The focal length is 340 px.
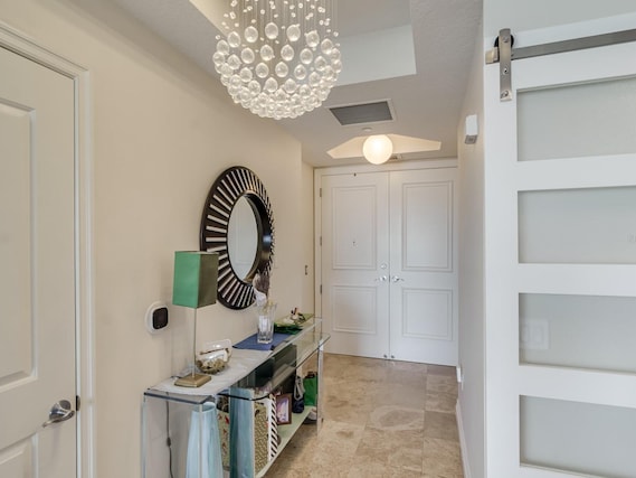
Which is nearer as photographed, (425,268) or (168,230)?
(168,230)

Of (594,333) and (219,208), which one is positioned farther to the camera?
(219,208)

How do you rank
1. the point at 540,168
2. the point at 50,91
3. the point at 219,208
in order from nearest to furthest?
the point at 50,91
the point at 540,168
the point at 219,208

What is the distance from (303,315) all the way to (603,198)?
2153 mm

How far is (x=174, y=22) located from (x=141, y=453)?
1934 mm

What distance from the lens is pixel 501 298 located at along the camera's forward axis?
55.1 inches

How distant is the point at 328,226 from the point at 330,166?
79 centimetres

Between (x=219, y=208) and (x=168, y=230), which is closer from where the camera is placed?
(x=168, y=230)

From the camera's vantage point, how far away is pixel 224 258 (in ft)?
6.81

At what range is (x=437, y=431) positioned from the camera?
2.66 metres

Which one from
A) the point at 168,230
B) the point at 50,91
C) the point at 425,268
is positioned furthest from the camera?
the point at 425,268

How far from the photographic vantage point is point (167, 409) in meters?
1.69

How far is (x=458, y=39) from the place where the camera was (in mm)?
1691

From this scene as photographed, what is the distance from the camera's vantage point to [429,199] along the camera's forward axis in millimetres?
4102

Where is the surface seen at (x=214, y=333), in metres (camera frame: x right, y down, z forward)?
(-0.61, 0.55, 2.00)

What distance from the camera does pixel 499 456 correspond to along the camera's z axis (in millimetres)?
1390

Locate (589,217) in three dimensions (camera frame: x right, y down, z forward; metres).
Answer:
(1.07, -0.08, 1.36)

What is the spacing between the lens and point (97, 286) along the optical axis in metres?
1.32

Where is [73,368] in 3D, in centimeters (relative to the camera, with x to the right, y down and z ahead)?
(-88, 47, 123)

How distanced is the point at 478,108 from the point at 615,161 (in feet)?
1.91

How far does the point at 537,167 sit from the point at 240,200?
1.68 metres

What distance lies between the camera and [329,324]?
179 inches

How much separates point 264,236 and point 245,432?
4.27 feet
